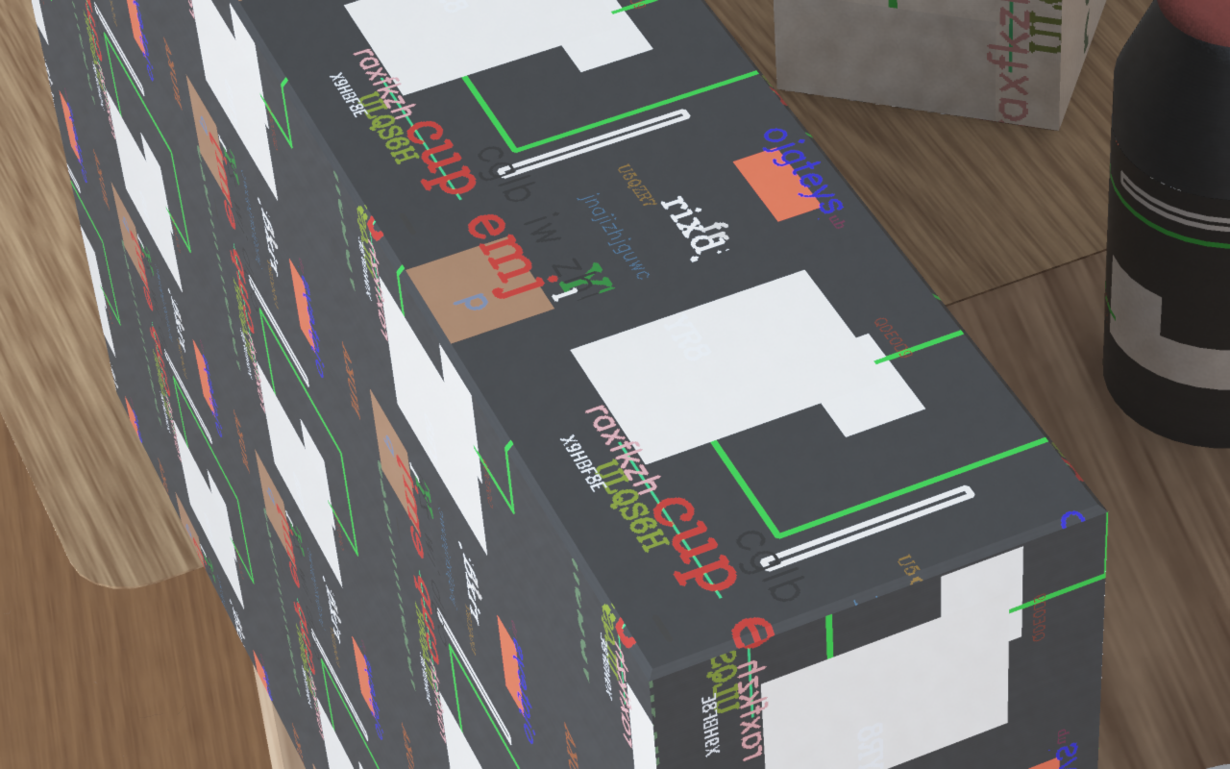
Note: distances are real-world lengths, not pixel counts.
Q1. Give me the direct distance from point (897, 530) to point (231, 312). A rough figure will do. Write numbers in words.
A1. eighteen centimetres

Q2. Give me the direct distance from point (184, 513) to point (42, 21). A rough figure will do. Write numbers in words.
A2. ten centimetres

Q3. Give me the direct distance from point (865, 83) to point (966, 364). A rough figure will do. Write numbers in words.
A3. thirty-five centimetres

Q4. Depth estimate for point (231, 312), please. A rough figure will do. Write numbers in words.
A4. fifty-four centimetres

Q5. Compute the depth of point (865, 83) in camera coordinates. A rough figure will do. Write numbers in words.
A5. seventy-four centimetres

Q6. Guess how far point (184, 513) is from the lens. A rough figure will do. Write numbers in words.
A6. sixty-six centimetres

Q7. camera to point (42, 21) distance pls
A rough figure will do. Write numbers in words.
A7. sixty-three centimetres

